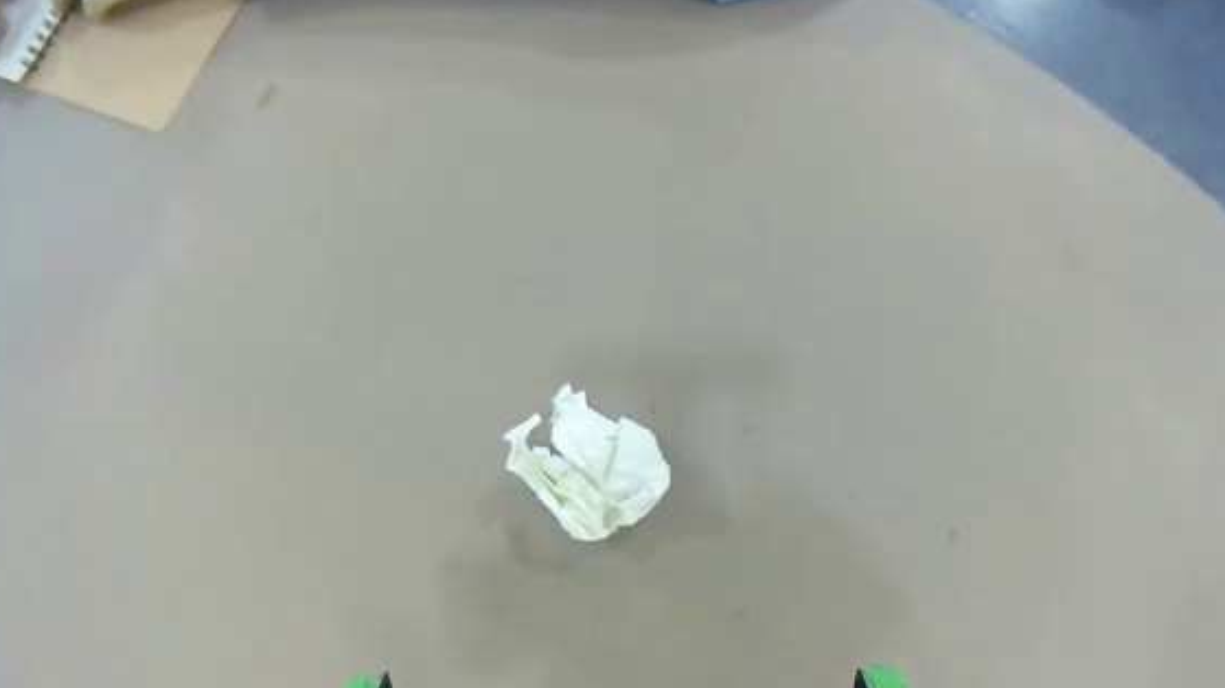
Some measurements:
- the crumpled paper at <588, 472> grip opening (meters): 0.049
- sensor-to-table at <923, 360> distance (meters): 0.298
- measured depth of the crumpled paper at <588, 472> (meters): 0.282
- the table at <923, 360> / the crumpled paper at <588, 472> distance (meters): 0.138
